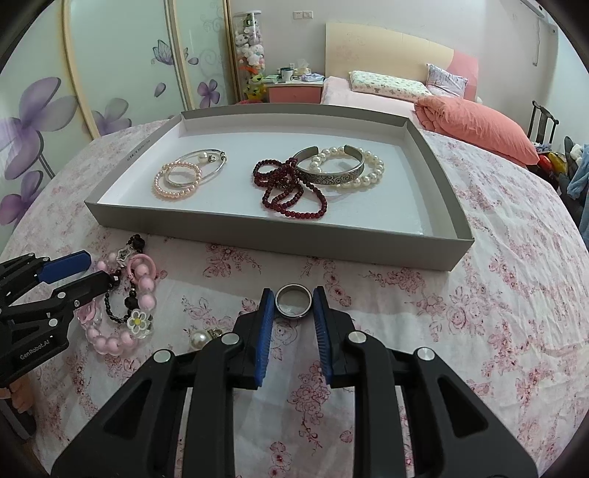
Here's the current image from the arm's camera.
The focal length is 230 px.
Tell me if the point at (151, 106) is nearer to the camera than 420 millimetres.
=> No.
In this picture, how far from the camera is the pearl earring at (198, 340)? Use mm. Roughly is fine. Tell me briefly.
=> Estimated at 106 millimetres.
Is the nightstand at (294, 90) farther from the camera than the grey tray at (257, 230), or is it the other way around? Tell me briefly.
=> The nightstand is the more distant one.
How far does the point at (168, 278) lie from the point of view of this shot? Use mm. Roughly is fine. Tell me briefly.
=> 138 millimetres from the camera.
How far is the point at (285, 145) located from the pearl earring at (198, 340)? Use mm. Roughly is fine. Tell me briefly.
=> Around 213 millimetres, point to point.
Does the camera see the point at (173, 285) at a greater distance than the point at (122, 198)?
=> No.
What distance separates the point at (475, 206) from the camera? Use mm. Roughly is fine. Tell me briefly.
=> 177 millimetres from the camera.
